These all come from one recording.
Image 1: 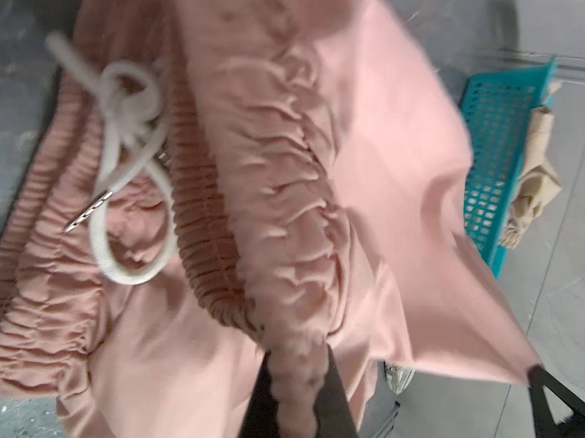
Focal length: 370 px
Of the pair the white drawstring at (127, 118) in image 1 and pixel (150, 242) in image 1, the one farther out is pixel (150, 242) in image 1.
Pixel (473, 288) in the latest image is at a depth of 369 millimetres.
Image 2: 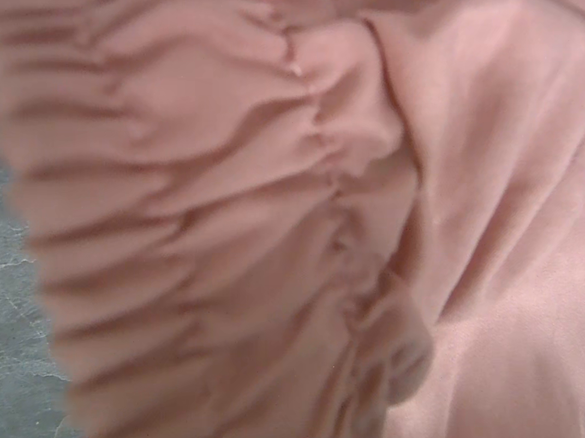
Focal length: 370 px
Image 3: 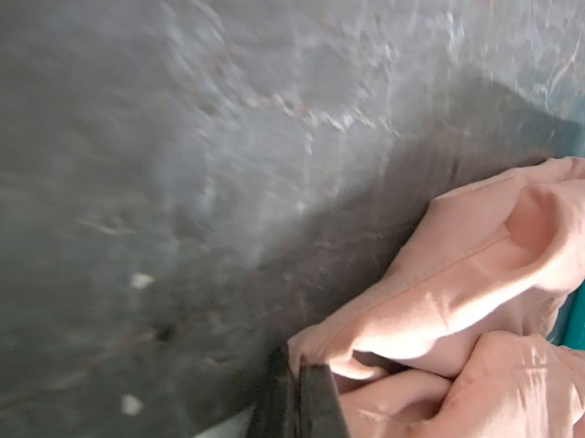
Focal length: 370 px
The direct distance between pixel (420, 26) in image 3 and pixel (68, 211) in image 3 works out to 94 millimetres.
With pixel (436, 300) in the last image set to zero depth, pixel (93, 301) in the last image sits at -40 millimetres.
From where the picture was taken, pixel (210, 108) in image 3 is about 65 millimetres away.
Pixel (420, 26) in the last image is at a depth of 95 millimetres.
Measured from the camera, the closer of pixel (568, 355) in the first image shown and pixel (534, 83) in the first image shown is pixel (534, 83) in the first image shown.
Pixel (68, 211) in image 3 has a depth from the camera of 56 millimetres.
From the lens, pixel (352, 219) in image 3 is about 103 millimetres away.
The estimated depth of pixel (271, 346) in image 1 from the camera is 77 millimetres.
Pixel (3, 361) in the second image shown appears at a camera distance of 191 millimetres.
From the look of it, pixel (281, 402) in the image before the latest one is 82 millimetres from the camera.
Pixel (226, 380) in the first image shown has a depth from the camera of 187 millimetres.
